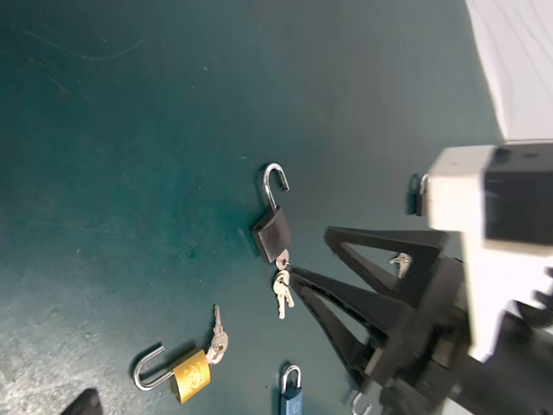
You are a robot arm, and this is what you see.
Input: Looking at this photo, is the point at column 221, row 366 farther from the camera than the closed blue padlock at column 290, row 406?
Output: no
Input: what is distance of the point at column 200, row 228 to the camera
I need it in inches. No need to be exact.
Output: around 9 in
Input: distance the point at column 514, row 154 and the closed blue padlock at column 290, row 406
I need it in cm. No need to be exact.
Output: around 25 cm
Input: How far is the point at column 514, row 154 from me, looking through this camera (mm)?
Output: around 152 mm
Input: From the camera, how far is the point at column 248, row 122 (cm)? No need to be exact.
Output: around 24 cm
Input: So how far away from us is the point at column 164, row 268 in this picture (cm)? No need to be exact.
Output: around 20 cm
